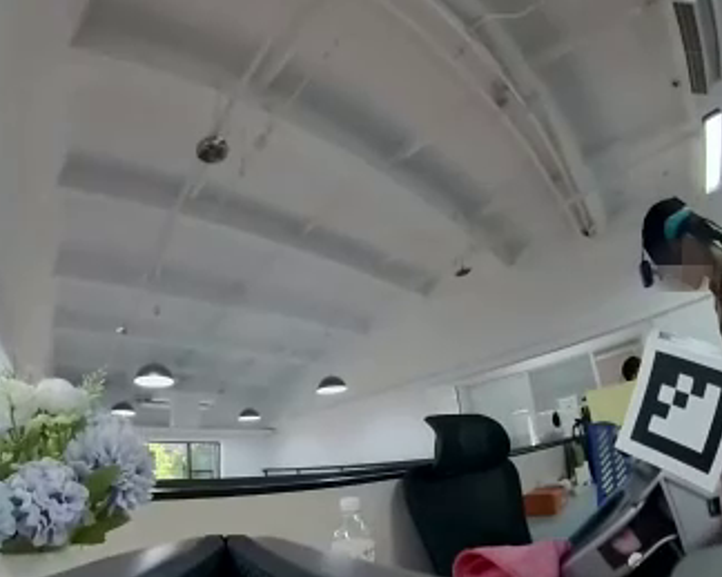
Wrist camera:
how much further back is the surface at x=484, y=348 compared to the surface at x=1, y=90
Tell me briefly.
My estimate is 4.74 m.
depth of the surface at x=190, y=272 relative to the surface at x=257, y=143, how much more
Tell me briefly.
I'd say 1.63 m.
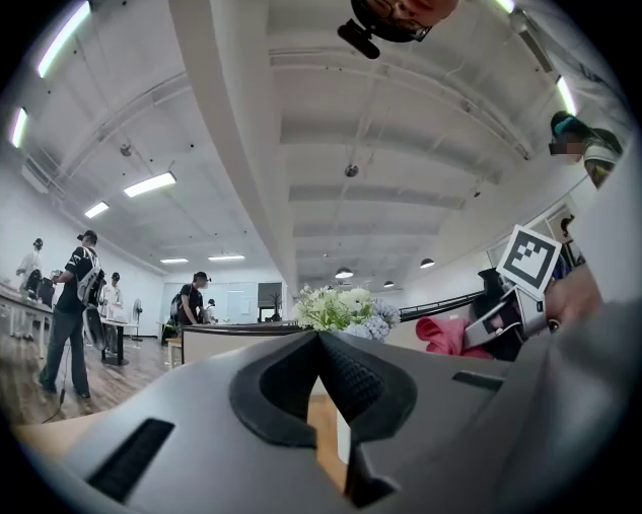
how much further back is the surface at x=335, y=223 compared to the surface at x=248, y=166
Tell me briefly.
My estimate is 3.32 m.
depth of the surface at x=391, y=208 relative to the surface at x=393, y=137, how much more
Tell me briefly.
I'd say 1.86 m.
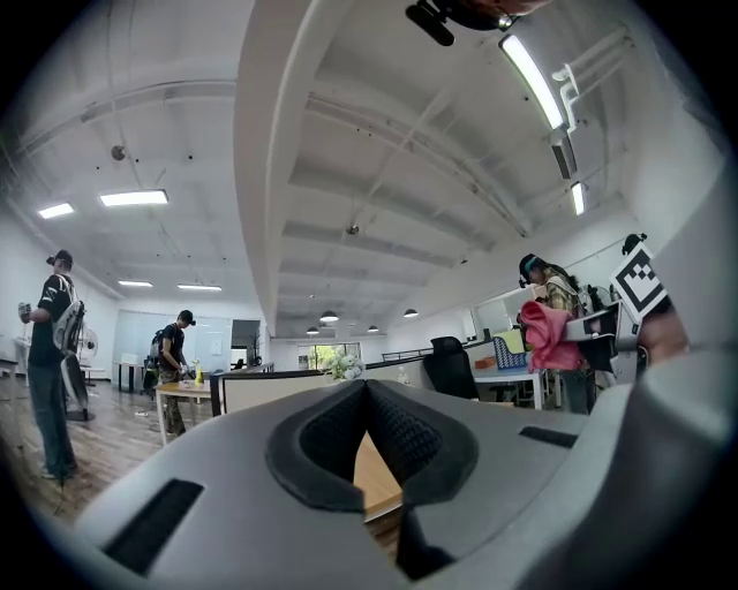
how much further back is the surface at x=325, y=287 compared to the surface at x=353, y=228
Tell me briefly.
My estimate is 3.30 m.
